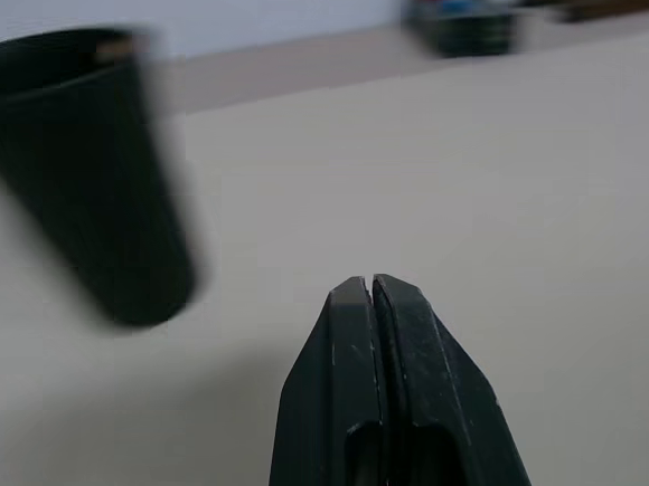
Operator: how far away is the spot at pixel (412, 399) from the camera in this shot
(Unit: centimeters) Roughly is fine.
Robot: 6 centimeters
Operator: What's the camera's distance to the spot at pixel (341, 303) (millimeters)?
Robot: 78 millimeters
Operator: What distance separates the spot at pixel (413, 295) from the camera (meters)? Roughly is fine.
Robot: 0.08 meters
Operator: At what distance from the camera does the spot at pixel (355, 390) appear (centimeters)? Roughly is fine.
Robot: 6 centimeters
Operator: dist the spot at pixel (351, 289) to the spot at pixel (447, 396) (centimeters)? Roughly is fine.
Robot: 3 centimeters
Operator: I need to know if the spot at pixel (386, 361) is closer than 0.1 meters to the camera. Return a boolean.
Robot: true
